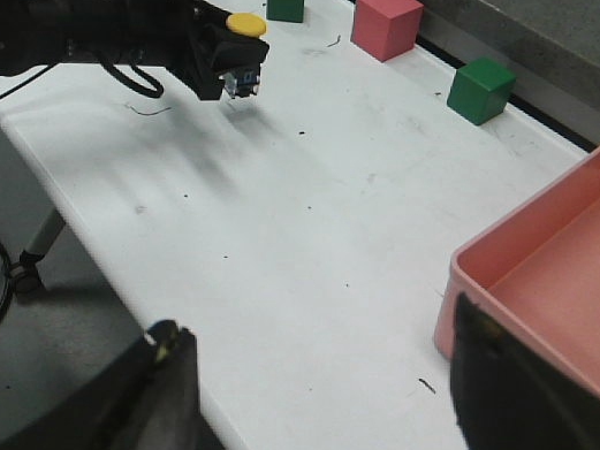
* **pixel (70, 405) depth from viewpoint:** 8.3 centimeters.
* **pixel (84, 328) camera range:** 124.9 centimeters.
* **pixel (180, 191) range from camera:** 53.5 centimeters.
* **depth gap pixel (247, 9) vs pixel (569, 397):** 67.7 centimeters.
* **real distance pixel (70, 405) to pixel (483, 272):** 40.4 centimeters.
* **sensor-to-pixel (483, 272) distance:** 44.6 centimeters.
